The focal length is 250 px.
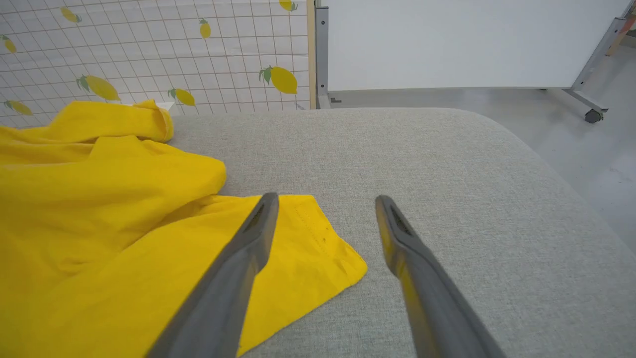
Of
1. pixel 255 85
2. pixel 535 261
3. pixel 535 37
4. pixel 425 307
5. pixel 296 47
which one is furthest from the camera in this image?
pixel 535 37

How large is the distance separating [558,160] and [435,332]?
3.505 ft

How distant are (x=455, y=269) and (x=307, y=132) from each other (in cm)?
21.1

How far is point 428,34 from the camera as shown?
0.844 meters

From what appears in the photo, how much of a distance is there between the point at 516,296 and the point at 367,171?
158 millimetres

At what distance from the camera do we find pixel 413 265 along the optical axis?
73 mm

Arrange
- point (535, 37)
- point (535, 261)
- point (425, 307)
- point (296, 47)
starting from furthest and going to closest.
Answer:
point (535, 37) → point (296, 47) → point (535, 261) → point (425, 307)

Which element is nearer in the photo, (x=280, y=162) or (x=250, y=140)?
(x=280, y=162)

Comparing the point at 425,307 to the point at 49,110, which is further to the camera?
the point at 49,110

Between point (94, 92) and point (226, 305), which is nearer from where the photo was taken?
point (226, 305)

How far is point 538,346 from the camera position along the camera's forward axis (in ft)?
0.502

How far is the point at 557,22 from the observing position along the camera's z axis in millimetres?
821

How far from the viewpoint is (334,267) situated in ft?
0.576

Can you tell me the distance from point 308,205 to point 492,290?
0.153 metres

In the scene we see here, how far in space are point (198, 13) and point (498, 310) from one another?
0.828 m

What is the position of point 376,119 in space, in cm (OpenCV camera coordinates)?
(8.2, -8.2, 33.7)

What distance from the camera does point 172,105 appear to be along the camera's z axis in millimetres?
780

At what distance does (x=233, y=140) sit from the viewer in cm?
28.7

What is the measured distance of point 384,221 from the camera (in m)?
0.093

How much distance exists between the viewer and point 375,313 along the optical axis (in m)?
0.158

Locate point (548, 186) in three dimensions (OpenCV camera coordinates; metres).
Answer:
(0.261, 0.009, 0.267)

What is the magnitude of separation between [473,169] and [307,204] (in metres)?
0.206

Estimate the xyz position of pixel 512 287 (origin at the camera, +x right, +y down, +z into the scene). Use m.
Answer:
(0.149, 0.083, 0.182)
